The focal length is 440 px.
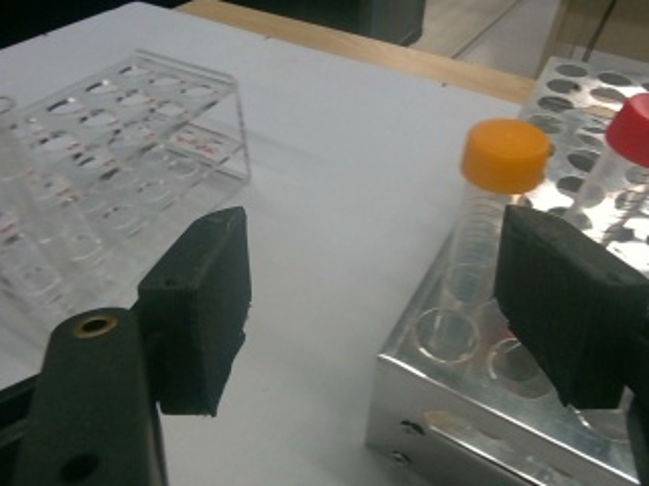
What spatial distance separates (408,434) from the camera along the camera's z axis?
5.99 inches

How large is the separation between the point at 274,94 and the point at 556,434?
0.343m

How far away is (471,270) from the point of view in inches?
5.53

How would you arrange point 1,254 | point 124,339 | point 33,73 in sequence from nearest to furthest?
point 124,339
point 1,254
point 33,73

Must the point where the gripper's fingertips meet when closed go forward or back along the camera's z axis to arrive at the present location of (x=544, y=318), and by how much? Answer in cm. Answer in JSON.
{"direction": "back", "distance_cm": 3.1}

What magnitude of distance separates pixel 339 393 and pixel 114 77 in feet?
0.709

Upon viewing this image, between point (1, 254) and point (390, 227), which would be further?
point (390, 227)

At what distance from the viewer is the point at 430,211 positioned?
27.9 cm

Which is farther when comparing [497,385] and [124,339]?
[497,385]

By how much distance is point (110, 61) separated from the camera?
43.0 centimetres

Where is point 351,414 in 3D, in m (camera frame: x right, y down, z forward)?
(0.012, 0.074, 0.190)

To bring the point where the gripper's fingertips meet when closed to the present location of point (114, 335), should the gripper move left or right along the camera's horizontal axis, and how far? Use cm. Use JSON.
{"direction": "left", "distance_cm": 4.5}

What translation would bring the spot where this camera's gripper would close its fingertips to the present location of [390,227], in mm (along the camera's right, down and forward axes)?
(27, -16, 157)

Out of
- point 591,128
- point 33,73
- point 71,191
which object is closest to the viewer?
point 71,191

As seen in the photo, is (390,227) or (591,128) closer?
(591,128)

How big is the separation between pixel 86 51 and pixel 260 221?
31.7 centimetres

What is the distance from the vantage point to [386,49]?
49.5 cm

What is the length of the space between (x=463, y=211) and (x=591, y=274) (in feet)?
0.191

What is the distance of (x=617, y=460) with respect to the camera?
10.6 cm

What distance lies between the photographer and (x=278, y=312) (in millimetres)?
227

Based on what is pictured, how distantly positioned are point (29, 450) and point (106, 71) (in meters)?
0.265

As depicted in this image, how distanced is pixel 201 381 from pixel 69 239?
0.511 feet

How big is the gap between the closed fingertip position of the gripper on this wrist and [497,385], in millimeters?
49

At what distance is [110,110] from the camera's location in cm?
23.5

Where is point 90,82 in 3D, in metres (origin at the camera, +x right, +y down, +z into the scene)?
(-0.133, -0.092, 0.256)

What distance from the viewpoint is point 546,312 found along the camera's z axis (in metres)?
0.081

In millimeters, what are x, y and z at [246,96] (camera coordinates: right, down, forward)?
(-67, -127, 383)
